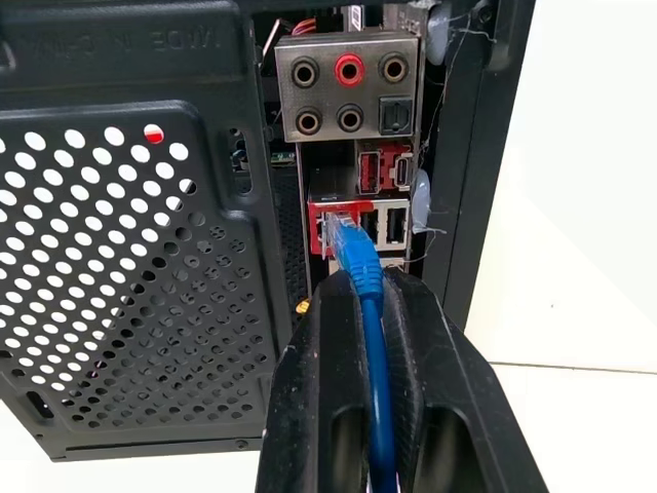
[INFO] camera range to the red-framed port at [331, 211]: 5.2 inches
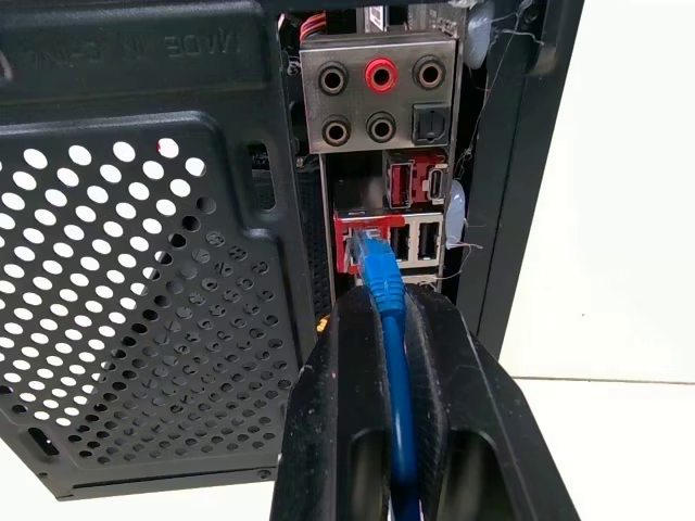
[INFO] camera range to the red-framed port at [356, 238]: 5.0 inches
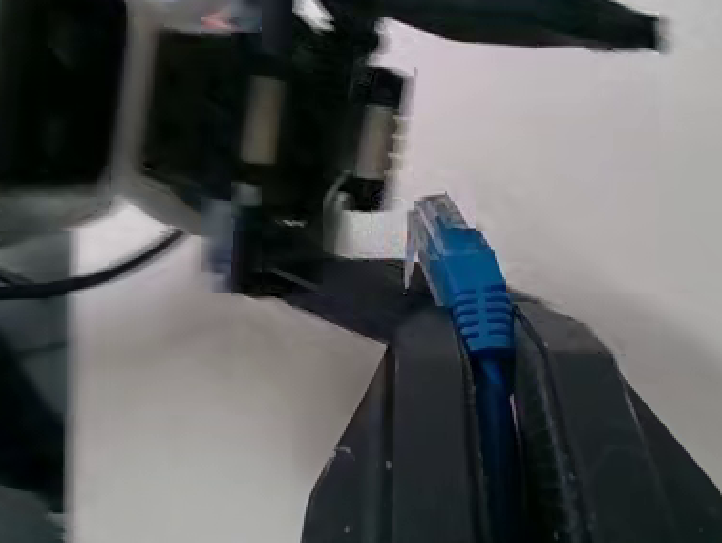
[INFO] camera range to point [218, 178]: 6.2 inches
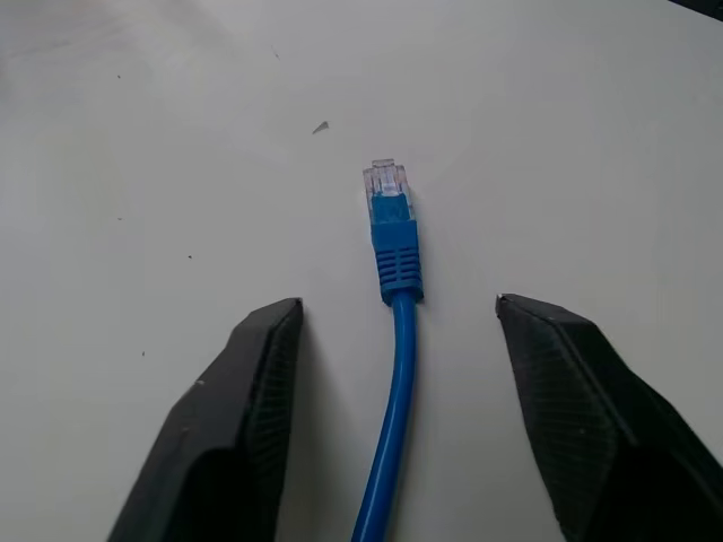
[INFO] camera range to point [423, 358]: 3.9 inches
